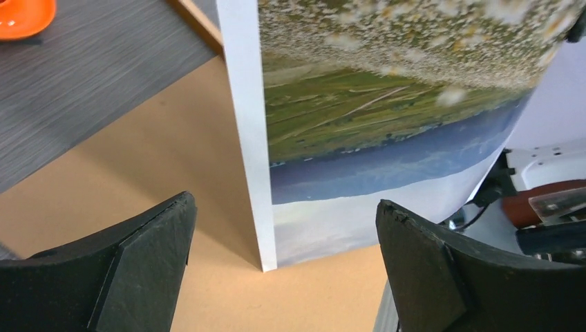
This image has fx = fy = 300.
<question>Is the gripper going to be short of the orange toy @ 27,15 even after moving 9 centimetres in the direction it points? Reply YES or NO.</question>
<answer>YES</answer>
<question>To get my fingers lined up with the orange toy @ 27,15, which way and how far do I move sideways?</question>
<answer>23.5 centimetres left</answer>
